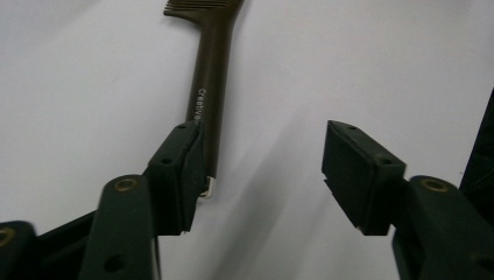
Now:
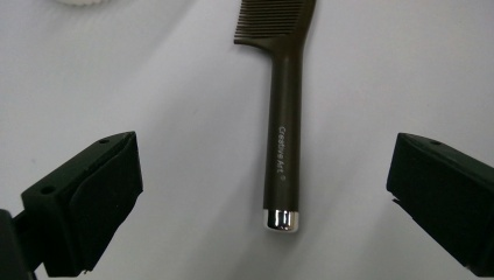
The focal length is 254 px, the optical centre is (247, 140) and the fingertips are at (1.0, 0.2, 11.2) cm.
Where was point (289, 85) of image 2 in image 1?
[214, 53]
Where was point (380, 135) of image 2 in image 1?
[308, 111]
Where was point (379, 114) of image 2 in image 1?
[307, 91]
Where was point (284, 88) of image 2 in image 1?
[209, 54]
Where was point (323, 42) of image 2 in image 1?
[255, 22]
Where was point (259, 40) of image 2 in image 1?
[189, 12]
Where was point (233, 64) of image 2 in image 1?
[162, 37]
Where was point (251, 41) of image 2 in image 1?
[181, 13]
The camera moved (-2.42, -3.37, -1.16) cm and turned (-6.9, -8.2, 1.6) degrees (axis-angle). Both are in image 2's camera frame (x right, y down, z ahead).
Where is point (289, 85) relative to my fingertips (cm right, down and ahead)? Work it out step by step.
In image 1: (214, 53)
Lens distortion: small
Corrected for the turn = (214, 53) rotated by (6.9, 8.2, -1.6) degrees = (247, 19)
Parallax in y = 19 - 85 = -66 px
Pixels from centre = 19 - 140 = -121 px
Depth = (focal length * move down - pixels from centre * move ahead) / parallax = (254 * (-3.37) - (-121) * (-1.16)) / (-66) = (-855.98 - 140.36) / (-66) = -996.34 / (-66) = 15.1 cm
Right of the camera = (x - centre x) * depth / focal length = (289 - 247) * 15.1 / 254 = 2.5 cm
Down from the camera = (y - centre y) * depth / focal length = (85 - 140) * 15.1 / 254 = -3.3 cm
From the fingertips = (right, down, depth) - fingertips = (2.5, -3.3, 15.1) - (1.0, 0.2, 11.2) = (1.5, -3.5, 3.9) cm
Would the fingertips close on that exact spot? no
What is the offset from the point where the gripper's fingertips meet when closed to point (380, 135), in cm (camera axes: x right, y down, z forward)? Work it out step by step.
In image 1: (308, 111)
Lens distortion: small
Corrected for the turn = (308, 111) rotated by (6.9, 8.2, -1.6) degrees = (349, 75)
Parallax in y = 75 - 135 = -60 px
Pixels from centre = 75 - 140 = -65 px
Depth = (focal length * move down - pixels from centre * move ahead) / parallax = (254 * (-3.37) - (-65) * (-1.16)) / (-60) = (-855.98 - 75.4) / (-60) = -931.38 / (-60) = 15.5 cm
Right of the camera = (x - centre x) * depth / focal length = (380 - 247) * 15.5 / 254 = 8.1 cm
Down from the camera = (y - centre y) * depth / focal length = (135 - 140) * 15.5 / 254 = -0.3 cm
From the fingertips = (right, down, depth) - fingertips = (8.1, -0.3, 15.5) - (1.0, 0.2, 11.2) = (7.1, -0.5, 4.3) cm
Would the fingertips close on that exact spot? no
